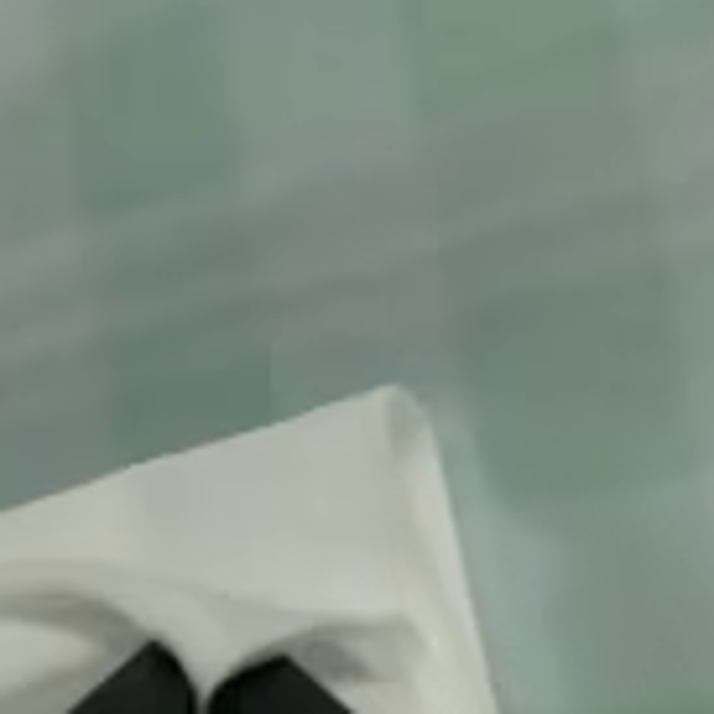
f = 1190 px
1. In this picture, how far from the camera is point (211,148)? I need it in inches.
9.8 inches
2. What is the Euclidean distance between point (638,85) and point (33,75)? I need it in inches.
5.1 inches
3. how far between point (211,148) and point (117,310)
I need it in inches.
1.6 inches
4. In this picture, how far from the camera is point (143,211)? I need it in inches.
10.0 inches
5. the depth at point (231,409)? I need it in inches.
9.6 inches
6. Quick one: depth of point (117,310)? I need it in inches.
10.0 inches
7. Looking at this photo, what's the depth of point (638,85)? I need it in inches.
8.8 inches
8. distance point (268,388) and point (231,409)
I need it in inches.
0.4 inches
